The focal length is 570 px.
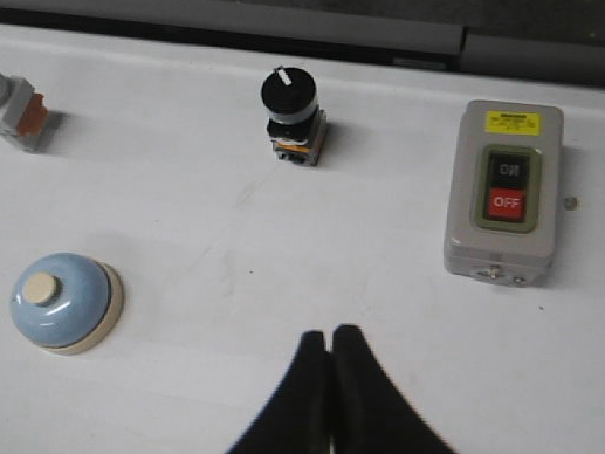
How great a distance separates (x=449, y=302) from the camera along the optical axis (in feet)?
1.16

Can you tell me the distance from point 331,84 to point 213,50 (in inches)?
3.98

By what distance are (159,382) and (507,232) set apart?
0.732ft

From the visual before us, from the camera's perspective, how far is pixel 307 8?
383mm

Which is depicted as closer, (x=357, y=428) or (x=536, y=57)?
(x=357, y=428)

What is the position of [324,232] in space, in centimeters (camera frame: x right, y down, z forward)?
(1.5, 0.3, 38.3)

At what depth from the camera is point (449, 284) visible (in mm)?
356

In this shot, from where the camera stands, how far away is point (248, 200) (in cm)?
40.0

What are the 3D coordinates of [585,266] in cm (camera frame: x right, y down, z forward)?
(17.3, 2.4, 34.9)

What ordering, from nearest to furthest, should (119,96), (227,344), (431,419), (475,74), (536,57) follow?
1. (431,419)
2. (227,344)
3. (536,57)
4. (475,74)
5. (119,96)

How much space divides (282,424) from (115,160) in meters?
0.38

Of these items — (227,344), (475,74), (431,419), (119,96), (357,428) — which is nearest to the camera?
(357,428)

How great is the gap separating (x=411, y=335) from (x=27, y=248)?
0.27m

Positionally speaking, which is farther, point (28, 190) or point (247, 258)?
point (28, 190)

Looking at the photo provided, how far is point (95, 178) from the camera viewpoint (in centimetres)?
42.4

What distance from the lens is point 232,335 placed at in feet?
1.19

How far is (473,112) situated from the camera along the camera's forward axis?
345 mm

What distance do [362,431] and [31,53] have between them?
19.35 inches

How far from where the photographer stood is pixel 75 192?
1.381 feet

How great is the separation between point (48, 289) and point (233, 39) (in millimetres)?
233

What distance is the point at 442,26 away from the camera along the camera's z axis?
389mm

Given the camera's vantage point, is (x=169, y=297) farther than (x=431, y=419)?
Yes

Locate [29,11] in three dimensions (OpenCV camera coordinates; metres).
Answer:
(-0.226, -0.180, 0.490)
